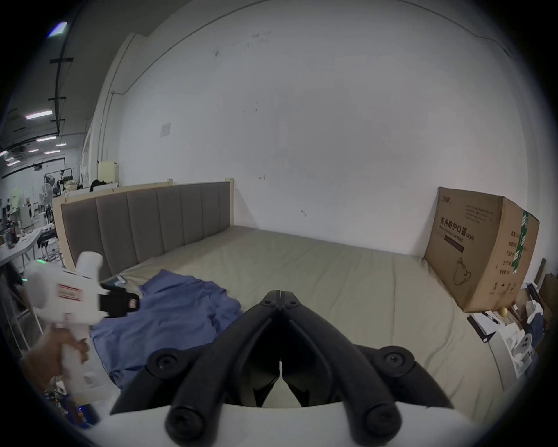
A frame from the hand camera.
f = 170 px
the surface at column 266, row 175 depth: 1159 mm
measured distance the surface at column 219, row 128 to the surface at column 165, row 322: 1406 mm
the surface at column 260, row 109 z distance from camera: 1047 mm
